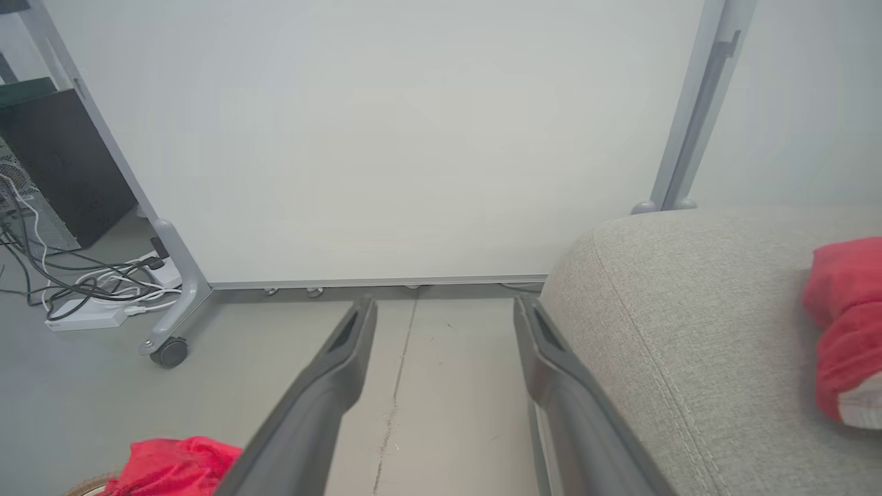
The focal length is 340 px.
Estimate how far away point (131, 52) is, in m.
0.496
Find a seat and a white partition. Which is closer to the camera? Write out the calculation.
Seat: pixel (688, 309), depth ≈ 23.7 cm
White partition: pixel (413, 137), depth ≈ 56.6 cm
Compare the depths: 23.7 < 56.6
Answer: seat
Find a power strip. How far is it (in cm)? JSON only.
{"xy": [89, 309], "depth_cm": 82.5}
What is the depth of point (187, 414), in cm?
59.4
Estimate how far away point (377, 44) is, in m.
0.487
